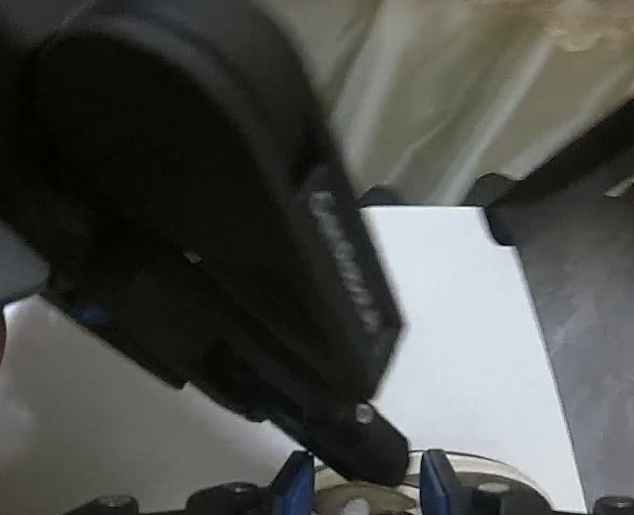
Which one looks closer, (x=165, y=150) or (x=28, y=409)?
(x=165, y=150)

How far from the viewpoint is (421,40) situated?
0.393 meters

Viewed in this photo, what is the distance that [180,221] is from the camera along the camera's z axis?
92mm

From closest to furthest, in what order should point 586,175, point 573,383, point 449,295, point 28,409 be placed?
point 28,409 → point 586,175 → point 449,295 → point 573,383

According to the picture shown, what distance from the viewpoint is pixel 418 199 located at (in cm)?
58.2

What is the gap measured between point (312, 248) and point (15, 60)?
0.178 ft

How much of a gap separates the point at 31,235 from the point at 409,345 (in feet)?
0.691

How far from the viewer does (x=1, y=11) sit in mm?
67

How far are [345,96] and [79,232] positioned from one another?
0.338m

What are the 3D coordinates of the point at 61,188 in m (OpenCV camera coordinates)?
(-0.046, -0.013, 0.094)

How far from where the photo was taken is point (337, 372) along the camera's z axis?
0.113 m

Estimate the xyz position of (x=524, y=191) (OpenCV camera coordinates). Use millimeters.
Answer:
(113, -39, 297)

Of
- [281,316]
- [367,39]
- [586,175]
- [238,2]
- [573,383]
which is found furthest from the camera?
[573,383]

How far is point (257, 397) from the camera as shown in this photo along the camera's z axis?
0.484 feet

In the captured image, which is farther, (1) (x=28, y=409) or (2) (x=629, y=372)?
(2) (x=629, y=372)

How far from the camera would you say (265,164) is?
0.075 metres

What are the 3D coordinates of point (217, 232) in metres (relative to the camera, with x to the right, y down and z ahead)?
(-0.016, -0.004, 0.091)

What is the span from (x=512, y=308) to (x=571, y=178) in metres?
0.082

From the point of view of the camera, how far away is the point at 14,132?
0.081 m

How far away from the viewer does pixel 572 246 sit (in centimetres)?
87.6

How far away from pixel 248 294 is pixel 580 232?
90.9 cm

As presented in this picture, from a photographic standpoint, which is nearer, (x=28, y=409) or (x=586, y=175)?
(x=28, y=409)

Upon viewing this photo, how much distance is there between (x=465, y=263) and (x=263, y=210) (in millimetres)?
243
